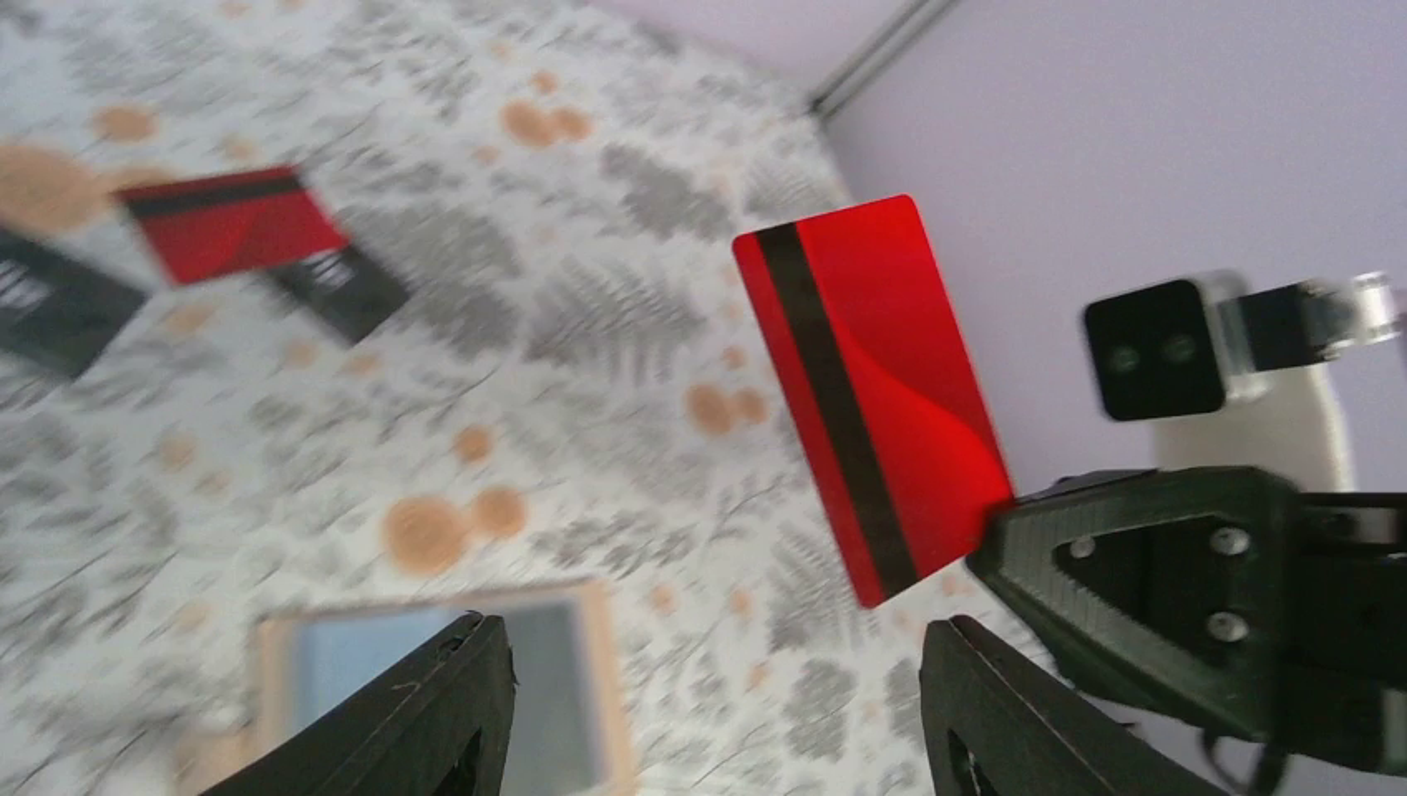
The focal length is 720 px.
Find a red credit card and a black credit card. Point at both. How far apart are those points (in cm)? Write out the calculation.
Red credit card: at (842, 281), depth ≈ 16.2 cm
Black credit card: at (65, 305), depth ≈ 29.2 cm
Gap across the image ≈ 29.4 cm
Depth gap = 29.2 - 16.2 = 13.0 cm
Total distance = sqrt(gap across the image^2 + depth gap^2) = sqrt(29.4^2 + 13.0^2) = 32.1 cm
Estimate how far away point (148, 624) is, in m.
0.266
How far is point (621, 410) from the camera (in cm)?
44.9
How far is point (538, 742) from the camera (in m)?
0.332
